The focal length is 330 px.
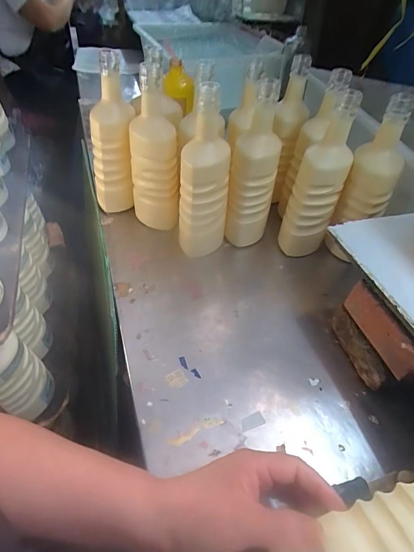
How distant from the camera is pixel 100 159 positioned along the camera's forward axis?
20.83 inches

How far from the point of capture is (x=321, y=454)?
36.3cm

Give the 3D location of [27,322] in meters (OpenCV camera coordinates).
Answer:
(-0.336, 0.088, 0.610)

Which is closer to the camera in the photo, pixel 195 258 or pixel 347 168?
pixel 347 168

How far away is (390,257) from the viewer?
416mm

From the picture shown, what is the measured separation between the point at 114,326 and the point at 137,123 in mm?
300

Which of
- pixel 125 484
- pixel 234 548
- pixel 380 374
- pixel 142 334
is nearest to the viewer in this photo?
pixel 234 548

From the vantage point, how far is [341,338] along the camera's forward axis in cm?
45.4

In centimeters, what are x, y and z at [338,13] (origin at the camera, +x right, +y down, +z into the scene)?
(33.6, -67.1, 83.4)

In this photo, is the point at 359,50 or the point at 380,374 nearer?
the point at 380,374

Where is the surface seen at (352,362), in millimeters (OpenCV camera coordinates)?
(194, 116, 435)

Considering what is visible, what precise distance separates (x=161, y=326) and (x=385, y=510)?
0.318m

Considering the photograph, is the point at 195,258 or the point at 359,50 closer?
the point at 195,258

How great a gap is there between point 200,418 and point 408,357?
23.6cm

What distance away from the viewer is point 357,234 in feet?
1.445

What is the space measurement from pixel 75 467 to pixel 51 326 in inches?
19.56

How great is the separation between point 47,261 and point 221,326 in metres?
0.513

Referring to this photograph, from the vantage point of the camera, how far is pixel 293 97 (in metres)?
0.568

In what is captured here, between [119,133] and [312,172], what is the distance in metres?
0.297

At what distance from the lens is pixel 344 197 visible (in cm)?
52.2

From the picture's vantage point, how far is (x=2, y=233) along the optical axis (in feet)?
1.666

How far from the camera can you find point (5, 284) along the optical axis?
1.528ft

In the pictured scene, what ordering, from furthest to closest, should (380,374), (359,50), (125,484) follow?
1. (359,50)
2. (380,374)
3. (125,484)
